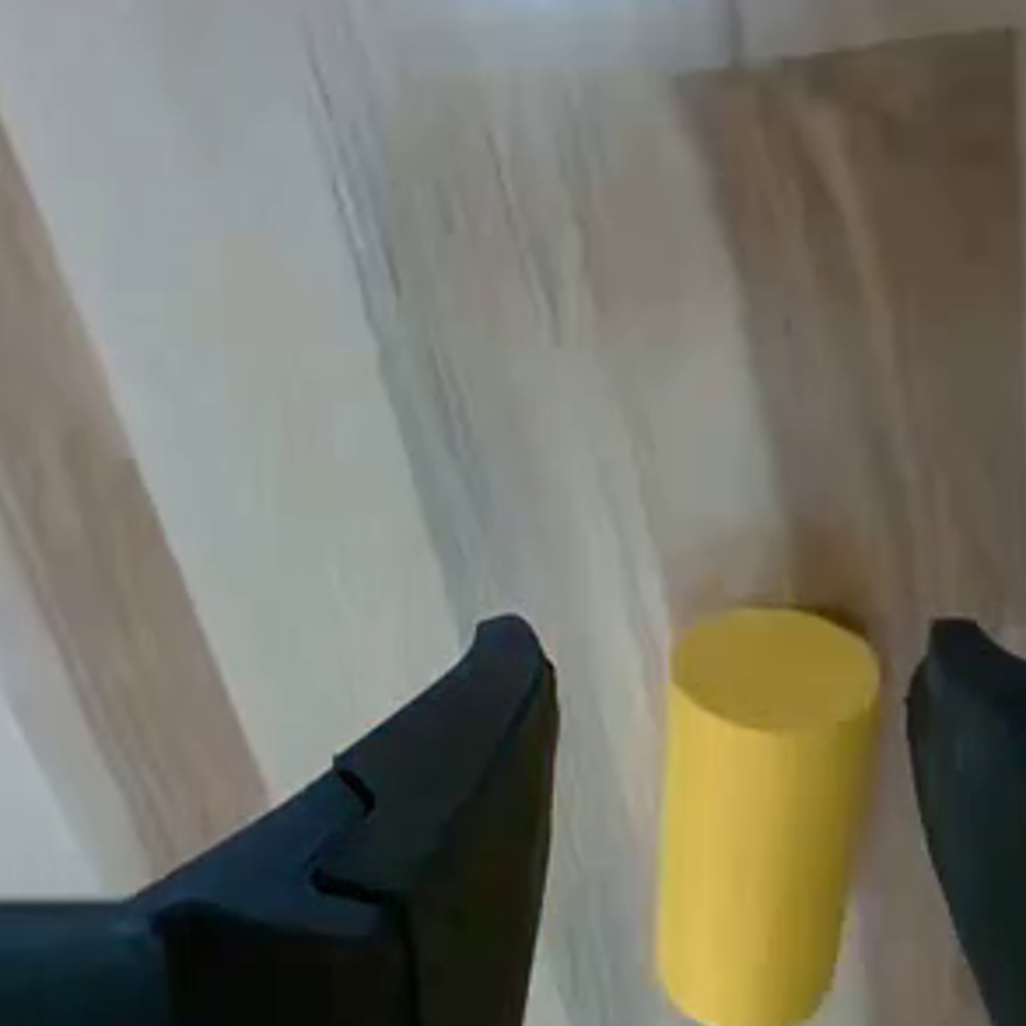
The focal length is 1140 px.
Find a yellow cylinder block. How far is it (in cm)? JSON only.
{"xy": [761, 817], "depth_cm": 14.9}
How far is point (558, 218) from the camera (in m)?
0.145
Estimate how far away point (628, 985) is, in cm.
21.3
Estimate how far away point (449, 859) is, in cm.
6.5
